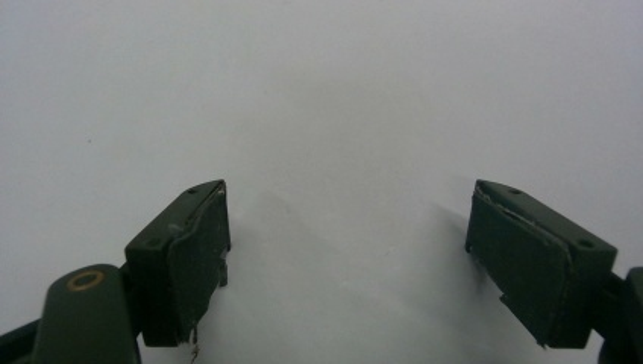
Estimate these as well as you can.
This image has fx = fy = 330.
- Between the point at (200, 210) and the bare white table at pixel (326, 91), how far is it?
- About 3.6 inches
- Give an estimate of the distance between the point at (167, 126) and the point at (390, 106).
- About 3.8 inches
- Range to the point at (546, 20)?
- About 7.1 inches
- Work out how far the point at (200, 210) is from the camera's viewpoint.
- About 3.1 inches
